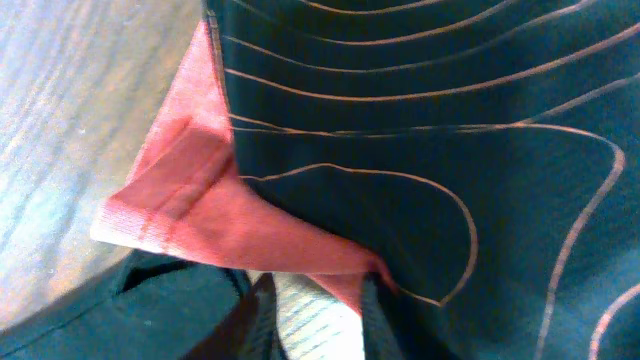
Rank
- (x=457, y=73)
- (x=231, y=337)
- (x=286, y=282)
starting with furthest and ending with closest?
1. (x=286, y=282)
2. (x=457, y=73)
3. (x=231, y=337)

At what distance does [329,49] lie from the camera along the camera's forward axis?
94mm

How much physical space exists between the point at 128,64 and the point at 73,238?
8.0 cm

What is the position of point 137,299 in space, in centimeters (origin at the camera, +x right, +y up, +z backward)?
(-7.2, -4.9, -12.9)

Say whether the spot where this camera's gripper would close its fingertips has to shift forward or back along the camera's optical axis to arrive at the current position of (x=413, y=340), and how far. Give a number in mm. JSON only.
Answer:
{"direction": "back", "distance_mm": 34}

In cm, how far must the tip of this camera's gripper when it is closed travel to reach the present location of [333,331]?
1.8

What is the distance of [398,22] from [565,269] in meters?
0.075

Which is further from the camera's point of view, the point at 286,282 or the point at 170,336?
the point at 170,336

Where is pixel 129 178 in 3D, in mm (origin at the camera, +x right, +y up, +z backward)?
(-73, 0, -125)

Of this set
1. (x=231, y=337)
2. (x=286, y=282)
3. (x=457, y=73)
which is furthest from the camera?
(x=286, y=282)

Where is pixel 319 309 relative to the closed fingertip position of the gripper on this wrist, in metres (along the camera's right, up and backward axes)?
(0.001, -0.007, -0.010)

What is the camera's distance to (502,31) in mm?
80

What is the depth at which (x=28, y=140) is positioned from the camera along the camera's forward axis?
143 millimetres

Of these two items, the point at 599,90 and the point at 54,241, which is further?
the point at 54,241

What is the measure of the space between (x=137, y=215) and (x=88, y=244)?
62 millimetres

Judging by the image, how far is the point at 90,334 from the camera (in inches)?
5.58

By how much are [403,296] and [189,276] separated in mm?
77

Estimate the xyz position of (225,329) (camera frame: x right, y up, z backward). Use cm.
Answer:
(-1.8, -3.0, -6.4)

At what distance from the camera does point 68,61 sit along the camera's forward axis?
13.0 cm

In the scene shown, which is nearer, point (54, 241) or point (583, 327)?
point (583, 327)

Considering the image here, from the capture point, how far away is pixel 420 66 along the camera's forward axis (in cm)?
8.7

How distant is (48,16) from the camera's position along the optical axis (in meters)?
0.131

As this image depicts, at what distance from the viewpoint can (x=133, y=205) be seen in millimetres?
100

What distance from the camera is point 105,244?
0.442 ft

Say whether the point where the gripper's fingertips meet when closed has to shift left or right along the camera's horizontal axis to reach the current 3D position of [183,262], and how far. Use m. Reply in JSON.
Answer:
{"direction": "left", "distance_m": 0.049}

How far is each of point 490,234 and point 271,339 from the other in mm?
65

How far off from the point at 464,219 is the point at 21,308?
0.205 m
